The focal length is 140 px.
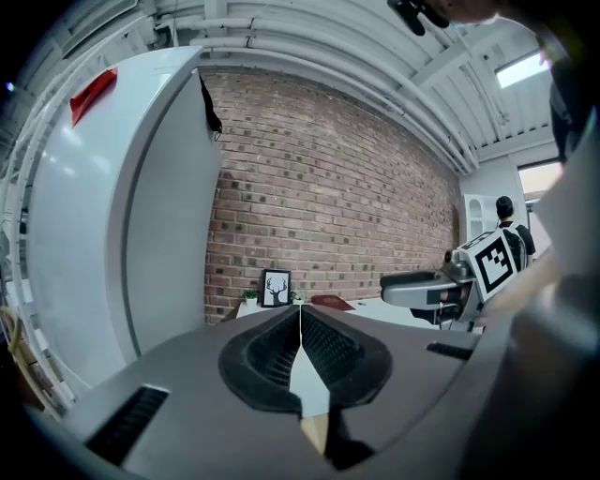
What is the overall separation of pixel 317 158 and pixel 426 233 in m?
1.324

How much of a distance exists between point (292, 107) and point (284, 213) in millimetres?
806

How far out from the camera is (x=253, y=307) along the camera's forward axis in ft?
2.181

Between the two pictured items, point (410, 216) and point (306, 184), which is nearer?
point (306, 184)

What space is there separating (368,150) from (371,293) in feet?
3.725

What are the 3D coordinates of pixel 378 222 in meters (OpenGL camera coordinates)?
(0.593, 0.116, -0.976)

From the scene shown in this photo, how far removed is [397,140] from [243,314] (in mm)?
1933

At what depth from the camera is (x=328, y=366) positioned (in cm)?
6.9

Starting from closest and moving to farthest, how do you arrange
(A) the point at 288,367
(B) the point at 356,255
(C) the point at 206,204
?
(A) the point at 288,367 → (C) the point at 206,204 → (B) the point at 356,255

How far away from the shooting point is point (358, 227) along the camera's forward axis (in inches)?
36.38

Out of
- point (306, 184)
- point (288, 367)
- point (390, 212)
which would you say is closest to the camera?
point (288, 367)

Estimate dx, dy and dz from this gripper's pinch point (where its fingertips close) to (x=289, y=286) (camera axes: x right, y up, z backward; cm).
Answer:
(-6.2, -21.3, -64.5)

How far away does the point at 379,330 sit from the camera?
0.065m

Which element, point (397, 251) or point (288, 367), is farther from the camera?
point (397, 251)

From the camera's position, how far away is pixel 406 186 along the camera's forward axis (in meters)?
1.093

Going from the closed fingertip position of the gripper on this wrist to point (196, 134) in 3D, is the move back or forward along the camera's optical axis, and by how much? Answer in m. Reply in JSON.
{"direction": "forward", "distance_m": 0.204}

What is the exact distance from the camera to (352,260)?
907 millimetres

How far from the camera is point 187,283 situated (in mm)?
421

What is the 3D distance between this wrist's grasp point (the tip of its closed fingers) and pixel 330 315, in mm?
24

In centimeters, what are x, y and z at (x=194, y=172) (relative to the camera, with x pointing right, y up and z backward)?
(-34.1, 21.4, -37.8)

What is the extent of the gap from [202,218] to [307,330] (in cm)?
60.4

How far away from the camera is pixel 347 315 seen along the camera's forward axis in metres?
0.090

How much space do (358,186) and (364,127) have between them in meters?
0.611

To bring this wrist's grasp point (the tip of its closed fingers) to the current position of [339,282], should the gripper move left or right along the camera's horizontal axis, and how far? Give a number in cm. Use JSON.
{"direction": "right", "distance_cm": 25.9}

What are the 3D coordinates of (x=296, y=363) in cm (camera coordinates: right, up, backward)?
(-0.7, -38.1, -34.7)

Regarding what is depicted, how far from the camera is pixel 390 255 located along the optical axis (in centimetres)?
101.2

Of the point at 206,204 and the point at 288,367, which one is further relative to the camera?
the point at 206,204
